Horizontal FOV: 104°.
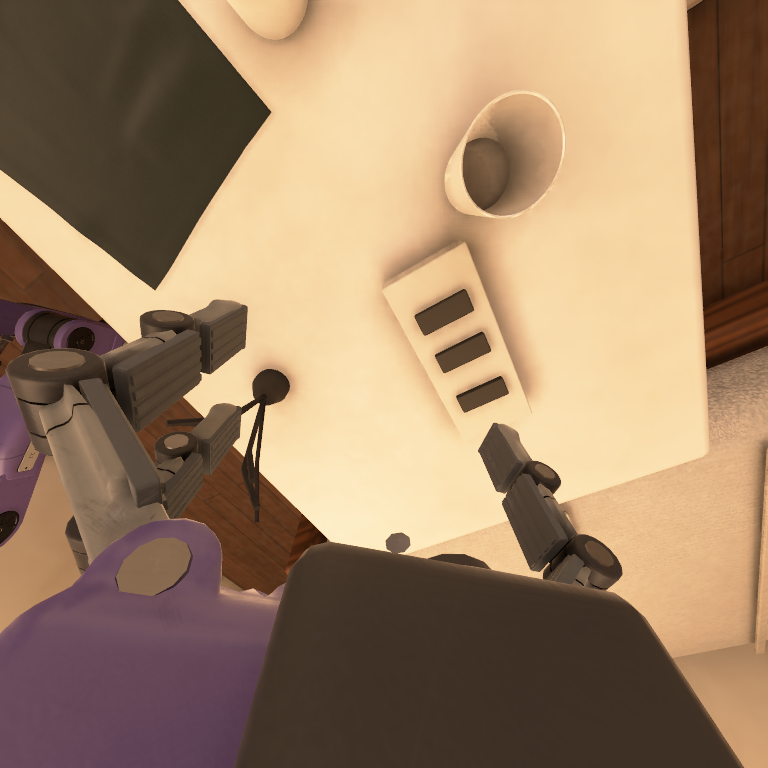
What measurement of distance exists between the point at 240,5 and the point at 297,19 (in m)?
0.05

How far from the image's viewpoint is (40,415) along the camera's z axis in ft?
0.20

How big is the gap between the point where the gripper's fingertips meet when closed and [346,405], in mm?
251

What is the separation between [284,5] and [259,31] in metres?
0.04

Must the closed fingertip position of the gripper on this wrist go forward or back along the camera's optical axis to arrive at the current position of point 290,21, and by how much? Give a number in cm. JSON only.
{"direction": "forward", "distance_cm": 6.7}

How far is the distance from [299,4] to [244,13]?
0.04 metres

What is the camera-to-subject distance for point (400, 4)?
0.23 meters

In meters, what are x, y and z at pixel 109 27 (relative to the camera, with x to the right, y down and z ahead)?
(-0.216, -0.281, 0.233)

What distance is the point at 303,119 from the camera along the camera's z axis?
0.852 ft

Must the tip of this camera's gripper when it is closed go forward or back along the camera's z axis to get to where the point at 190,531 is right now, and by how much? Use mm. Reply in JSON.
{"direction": "back", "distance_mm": 111}

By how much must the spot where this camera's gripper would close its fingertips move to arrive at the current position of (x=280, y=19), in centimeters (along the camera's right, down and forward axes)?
(-6.8, -27.6, 6.0)

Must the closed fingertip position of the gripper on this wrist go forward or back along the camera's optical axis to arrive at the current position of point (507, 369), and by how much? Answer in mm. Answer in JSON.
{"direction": "forward", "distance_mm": 181}

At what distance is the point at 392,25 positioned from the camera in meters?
0.23

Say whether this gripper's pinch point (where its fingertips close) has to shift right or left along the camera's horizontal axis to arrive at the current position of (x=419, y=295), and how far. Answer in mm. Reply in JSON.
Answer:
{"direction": "right", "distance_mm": 42}

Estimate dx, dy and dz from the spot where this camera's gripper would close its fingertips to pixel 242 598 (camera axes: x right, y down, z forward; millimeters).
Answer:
(-12, 16, -114)

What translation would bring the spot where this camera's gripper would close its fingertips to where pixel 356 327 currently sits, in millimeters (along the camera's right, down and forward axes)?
(-25, -79, 195)

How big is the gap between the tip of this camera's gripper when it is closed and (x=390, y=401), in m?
0.24

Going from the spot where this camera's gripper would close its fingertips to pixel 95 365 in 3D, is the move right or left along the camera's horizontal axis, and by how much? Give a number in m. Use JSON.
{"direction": "left", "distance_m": 0.059}

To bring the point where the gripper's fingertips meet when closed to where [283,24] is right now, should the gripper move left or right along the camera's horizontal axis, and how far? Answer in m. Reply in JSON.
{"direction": "left", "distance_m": 0.068}

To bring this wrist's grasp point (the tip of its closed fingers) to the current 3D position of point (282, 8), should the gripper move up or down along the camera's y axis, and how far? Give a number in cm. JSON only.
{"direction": "up", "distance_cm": 27.3}
